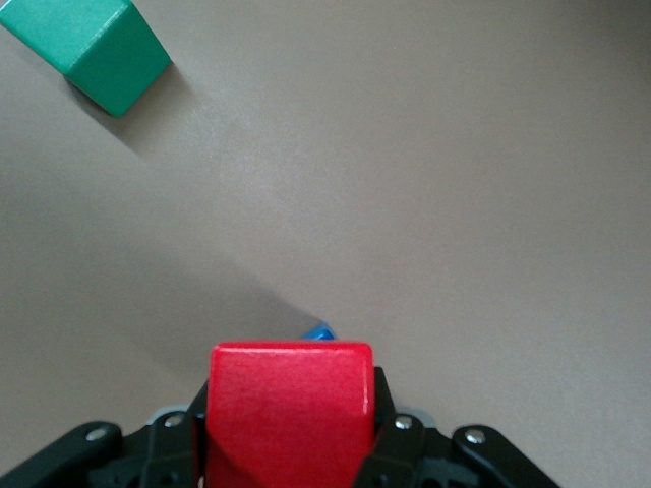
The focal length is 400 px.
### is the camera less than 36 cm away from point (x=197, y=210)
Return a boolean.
True

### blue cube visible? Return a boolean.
True

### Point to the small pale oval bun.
I can't spot any small pale oval bun.

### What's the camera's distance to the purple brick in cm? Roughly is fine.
This photo doesn't show any purple brick.

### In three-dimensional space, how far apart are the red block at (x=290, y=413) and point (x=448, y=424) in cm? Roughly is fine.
Roughly 13 cm.

